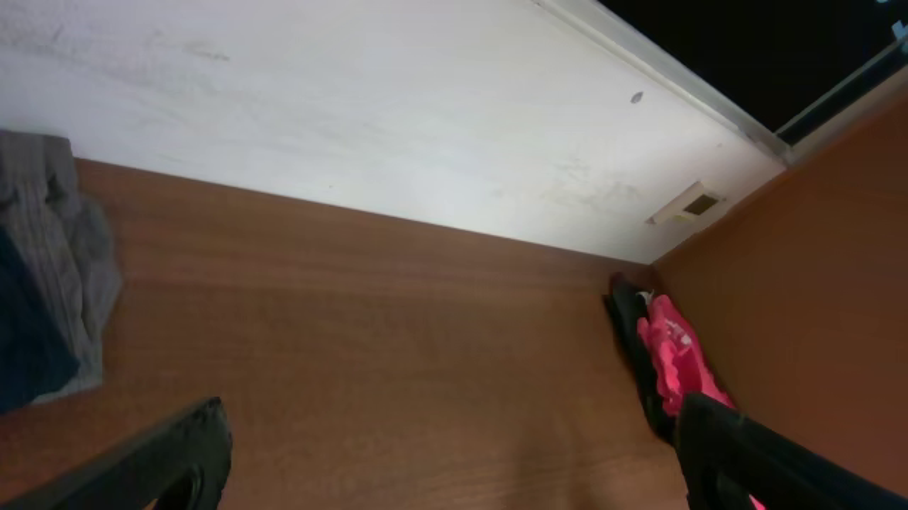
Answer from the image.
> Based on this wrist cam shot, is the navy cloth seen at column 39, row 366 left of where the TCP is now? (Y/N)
Y.
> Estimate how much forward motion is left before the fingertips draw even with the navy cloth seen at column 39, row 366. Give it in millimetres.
About 184mm.
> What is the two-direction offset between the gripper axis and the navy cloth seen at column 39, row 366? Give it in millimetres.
294mm to the left / 140mm down.
